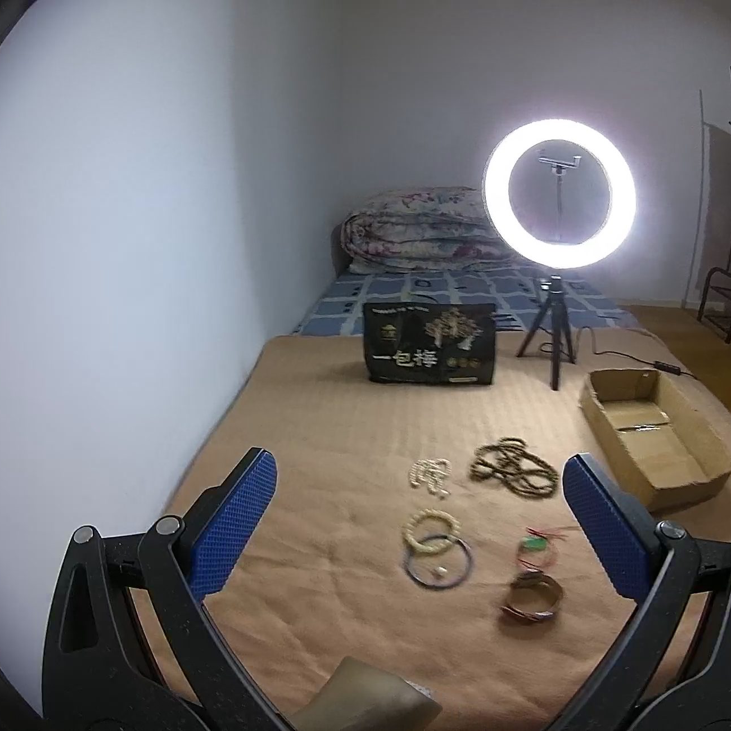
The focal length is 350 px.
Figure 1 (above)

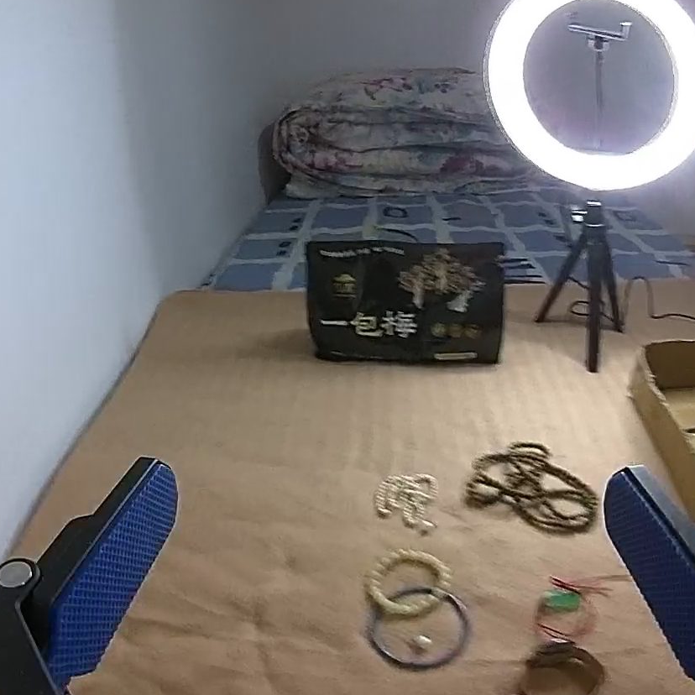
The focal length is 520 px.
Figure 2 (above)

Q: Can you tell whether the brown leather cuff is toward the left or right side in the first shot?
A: right
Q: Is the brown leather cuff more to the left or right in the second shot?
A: right
